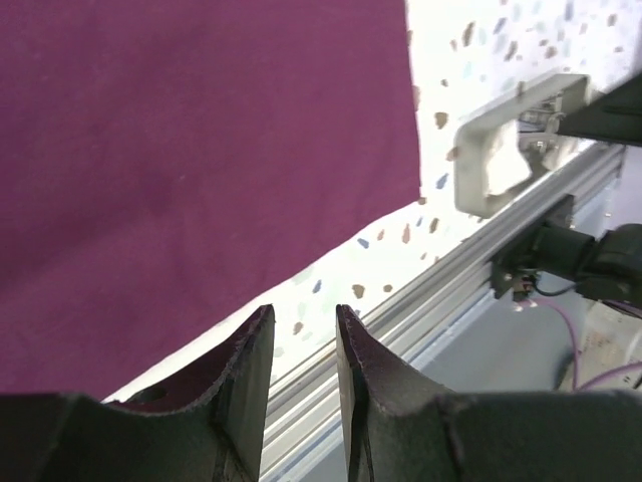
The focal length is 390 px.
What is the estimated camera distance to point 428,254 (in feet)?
1.255

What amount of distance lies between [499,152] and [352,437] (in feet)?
1.128

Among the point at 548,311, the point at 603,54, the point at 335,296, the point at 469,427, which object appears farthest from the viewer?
the point at 548,311

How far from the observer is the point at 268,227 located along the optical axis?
247mm

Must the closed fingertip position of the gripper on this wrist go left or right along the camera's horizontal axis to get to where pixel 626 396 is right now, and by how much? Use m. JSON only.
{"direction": "right", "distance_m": 0.035}

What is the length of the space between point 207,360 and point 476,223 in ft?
1.263

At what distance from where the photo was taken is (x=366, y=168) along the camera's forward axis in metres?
0.285

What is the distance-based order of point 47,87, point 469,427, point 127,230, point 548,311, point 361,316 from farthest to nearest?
point 548,311 → point 361,316 → point 127,230 → point 47,87 → point 469,427

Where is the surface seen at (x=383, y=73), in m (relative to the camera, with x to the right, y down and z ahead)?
(0.038, -0.116, 0.266)

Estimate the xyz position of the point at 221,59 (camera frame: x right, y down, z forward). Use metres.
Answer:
(-0.053, -0.093, 0.195)

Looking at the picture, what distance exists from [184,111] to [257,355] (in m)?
0.140

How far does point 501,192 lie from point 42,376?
39.4 cm

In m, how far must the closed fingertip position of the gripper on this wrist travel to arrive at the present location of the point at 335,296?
0.169

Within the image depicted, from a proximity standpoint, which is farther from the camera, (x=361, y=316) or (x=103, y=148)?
(x=361, y=316)

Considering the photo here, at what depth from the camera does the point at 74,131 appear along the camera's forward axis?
16.6cm

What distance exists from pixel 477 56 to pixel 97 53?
0.956 feet

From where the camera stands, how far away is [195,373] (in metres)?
0.084

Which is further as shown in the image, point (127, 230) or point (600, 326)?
point (600, 326)

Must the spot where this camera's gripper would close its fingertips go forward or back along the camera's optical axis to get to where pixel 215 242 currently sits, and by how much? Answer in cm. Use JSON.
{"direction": "forward", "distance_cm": 7.8}

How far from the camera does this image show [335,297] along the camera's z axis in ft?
1.037

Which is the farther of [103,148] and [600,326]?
[600,326]

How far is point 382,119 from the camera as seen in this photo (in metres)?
0.279

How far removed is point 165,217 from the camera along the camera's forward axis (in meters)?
0.203

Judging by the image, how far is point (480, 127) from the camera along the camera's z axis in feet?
1.105

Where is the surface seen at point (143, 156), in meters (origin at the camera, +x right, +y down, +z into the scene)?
(-0.088, -0.042, 0.187)

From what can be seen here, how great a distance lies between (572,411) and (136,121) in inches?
7.75

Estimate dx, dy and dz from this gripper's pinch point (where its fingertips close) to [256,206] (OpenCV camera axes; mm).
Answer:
(-35, -47, 88)
